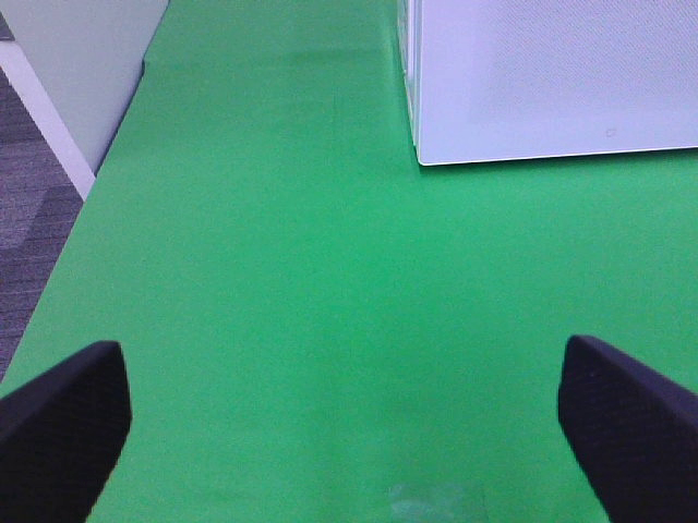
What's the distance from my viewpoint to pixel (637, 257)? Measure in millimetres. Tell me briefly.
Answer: Around 462 millimeters.
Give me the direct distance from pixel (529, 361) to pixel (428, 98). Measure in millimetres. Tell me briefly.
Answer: Roughly 239 millimeters.
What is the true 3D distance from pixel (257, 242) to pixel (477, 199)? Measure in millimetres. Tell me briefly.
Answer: Straight line: 216 millimeters.
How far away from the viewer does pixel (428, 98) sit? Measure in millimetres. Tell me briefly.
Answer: About 482 millimeters from the camera.
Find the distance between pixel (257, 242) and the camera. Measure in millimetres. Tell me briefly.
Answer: Looks like 513 millimeters.
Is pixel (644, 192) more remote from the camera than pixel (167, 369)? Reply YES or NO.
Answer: YES.
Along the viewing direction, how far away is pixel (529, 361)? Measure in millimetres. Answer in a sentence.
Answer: Its depth is about 408 millimeters.
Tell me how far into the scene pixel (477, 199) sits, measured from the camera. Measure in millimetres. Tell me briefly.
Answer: 523 millimeters.
